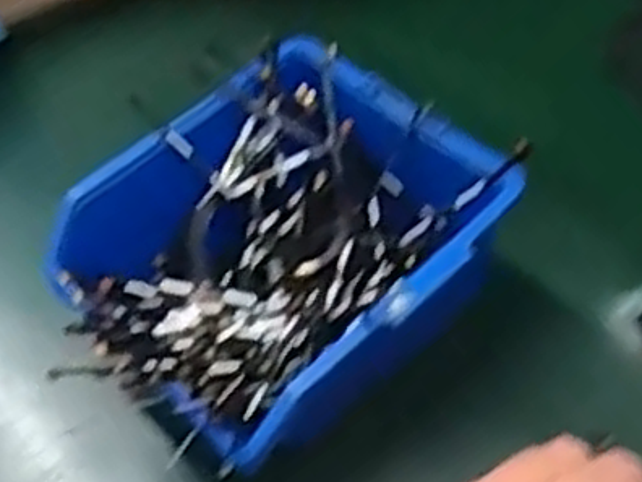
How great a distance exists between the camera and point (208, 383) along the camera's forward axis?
1.061 ft

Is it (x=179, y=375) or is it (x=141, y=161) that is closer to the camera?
(x=179, y=375)

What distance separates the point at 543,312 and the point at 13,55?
10.92 inches

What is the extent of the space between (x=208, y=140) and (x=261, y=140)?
0.072ft

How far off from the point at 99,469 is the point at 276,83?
0.145 meters

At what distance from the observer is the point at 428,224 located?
0.332 m

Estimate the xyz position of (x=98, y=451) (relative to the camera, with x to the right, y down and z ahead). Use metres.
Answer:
(-0.071, 0.067, 0.351)

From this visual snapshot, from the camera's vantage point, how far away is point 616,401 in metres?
0.342

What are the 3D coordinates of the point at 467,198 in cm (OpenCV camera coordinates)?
(4.7, -1.3, 33.0)

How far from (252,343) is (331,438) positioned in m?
0.044

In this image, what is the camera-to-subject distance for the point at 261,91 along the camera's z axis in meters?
0.380

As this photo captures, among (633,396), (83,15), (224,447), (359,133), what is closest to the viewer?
(224,447)

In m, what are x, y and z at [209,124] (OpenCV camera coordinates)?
(-0.039, -0.041, 0.371)

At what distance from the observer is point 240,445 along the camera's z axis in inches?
12.00

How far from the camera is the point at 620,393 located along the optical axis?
34.4cm

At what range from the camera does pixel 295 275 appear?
365 millimetres

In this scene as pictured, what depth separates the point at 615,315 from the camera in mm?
368

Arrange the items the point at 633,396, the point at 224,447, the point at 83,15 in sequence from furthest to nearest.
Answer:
the point at 83,15 > the point at 633,396 > the point at 224,447

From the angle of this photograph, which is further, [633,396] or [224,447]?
[633,396]

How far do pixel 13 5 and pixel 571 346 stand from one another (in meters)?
0.295

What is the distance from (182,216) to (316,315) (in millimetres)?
69

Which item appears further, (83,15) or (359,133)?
(83,15)

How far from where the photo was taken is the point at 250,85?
37.7 cm
